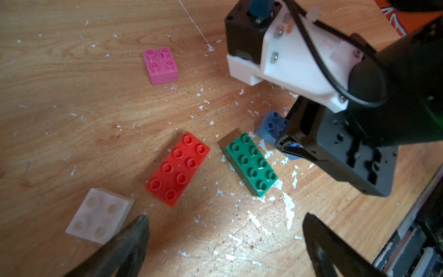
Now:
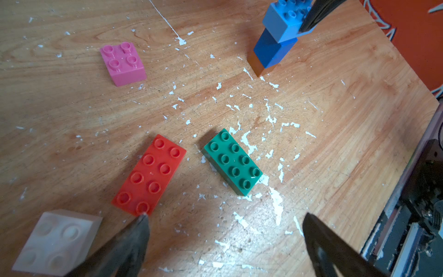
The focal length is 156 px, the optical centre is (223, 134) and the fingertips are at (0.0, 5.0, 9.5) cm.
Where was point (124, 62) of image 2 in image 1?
[162, 65]
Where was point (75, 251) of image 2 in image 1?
[113, 225]
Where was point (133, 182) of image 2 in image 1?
[164, 172]
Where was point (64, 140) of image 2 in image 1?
[107, 129]
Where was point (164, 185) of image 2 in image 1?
[190, 177]
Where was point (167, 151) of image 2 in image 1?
[194, 147]
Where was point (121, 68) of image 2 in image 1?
[159, 70]
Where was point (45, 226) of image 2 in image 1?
[93, 199]
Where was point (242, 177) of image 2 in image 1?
[259, 179]
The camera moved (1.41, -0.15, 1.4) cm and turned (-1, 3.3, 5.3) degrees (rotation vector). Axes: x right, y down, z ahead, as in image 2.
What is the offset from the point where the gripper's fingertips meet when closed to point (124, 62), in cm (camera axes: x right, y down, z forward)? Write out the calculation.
Match in image 1: (162, 65)
Lens distortion: small, but non-square pixels can throw off triangulation
Estimated depth ≈ 15.8 cm
Right of the camera ≈ -10.1 cm
Down from the camera ≈ -6.8 cm
Offset = (right, down, depth) - fingertips = (-10.1, -6.8, 15.8) - (0.0, 5.0, 9.5) = (-10.1, -11.8, 6.3) cm
Between the fingers? no
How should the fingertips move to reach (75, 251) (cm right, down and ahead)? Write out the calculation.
Match in image 1: (113, 225)
Lens distortion: small
With the camera's turn undone = (113, 225) rotated by (1, -3.3, -5.3) degrees = (110, 236)
Shift in x = 110 - 75 = 35 px
Pixels from centre = 110 - 223 = -113 px
Depth = (focal length × move right - pixels from centre × move ahead) / shift = (156 × 1.41 - (-113) × 1.4) / 35 = (219.96 - (-158.2)) / 35 = 378.16 / 35 = 10.8 cm
Right of the camera ≈ -10.3 cm
Down from the camera ≈ 7.6 cm
Offset = (right, down, depth) - fingertips = (-10.3, 7.6, 10.8) - (0.0, 5.0, 9.5) = (-10.3, 2.6, 1.3) cm
Between the fingers? no
